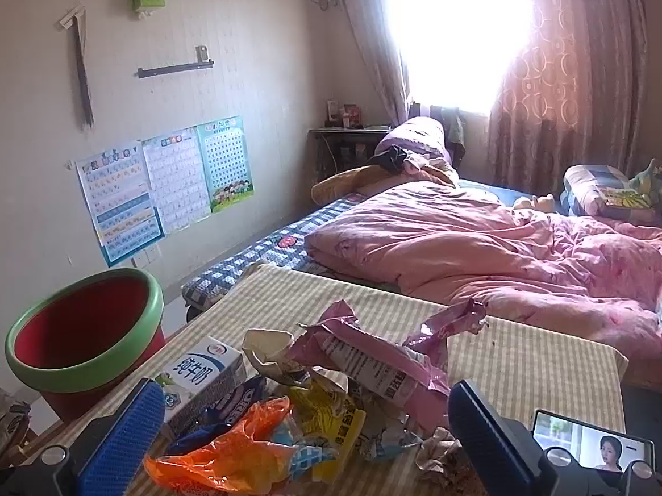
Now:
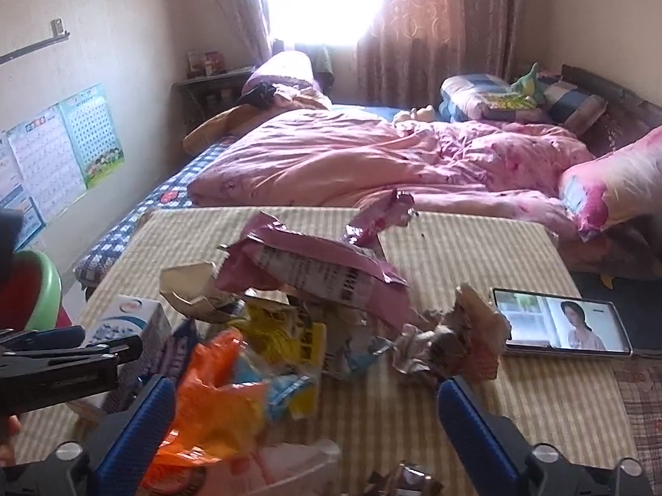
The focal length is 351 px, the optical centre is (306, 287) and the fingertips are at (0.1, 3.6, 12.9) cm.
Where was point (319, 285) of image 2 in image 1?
[369, 379]
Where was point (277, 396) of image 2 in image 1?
[301, 460]
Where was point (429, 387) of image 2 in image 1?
[441, 487]
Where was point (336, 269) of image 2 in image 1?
[387, 369]
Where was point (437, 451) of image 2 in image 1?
out of view
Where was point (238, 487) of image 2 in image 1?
out of view
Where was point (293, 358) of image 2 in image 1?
[330, 433]
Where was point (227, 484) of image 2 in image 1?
out of view
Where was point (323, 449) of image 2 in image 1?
out of view
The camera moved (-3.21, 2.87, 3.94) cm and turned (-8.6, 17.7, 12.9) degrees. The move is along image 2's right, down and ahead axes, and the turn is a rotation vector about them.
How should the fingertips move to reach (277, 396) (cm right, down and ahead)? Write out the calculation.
Match in image 1: (301, 460)
Lens distortion: too large to triangulate
Depth by eye ≈ 17.5 cm
Right of the camera ≈ -1.5 cm
Down from the camera ≈ 5.7 cm
From the fingertips = (right, down, depth) − fingertips = (-1.5, 5.7, 17.5) − (0.1, 3.6, 12.9) = (-1.6, 2.1, 4.6) cm
Would the fingertips close on that exact spot? no
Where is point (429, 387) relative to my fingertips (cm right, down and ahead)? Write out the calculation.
Match in image 1: (441, 487)
Lens distortion: too large to triangulate
Depth by eye ≈ 24.4 cm
Right of the camera ≈ 9.3 cm
Down from the camera ≈ 7.6 cm
From the fingertips = (right, down, depth) − fingertips = (9.3, 7.6, 24.4) − (0.1, 3.6, 12.9) = (9.2, 4.0, 11.5) cm
Would the fingertips close on that exact spot? no
